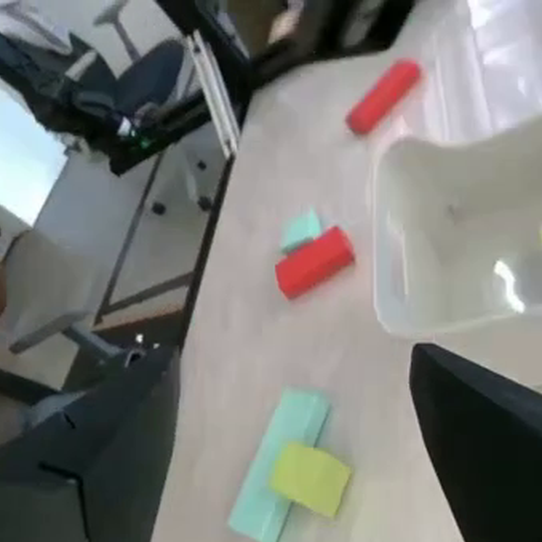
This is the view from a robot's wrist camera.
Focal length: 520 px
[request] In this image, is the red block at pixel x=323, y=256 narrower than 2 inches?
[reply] Yes.
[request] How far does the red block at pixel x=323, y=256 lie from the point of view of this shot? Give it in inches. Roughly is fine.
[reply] Around 15 inches.
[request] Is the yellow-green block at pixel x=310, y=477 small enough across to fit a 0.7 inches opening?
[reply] No.
